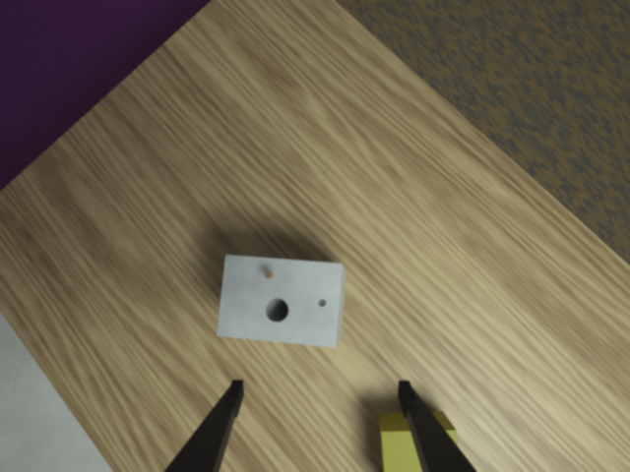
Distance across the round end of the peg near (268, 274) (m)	0.005 metres
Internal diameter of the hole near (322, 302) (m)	0.006 metres
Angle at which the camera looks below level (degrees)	79°
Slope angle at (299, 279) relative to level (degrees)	0°
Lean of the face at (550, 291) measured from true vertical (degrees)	90°
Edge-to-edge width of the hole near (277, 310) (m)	0.017 metres
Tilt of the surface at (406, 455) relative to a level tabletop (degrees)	0°
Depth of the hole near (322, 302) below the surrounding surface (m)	0.005 metres
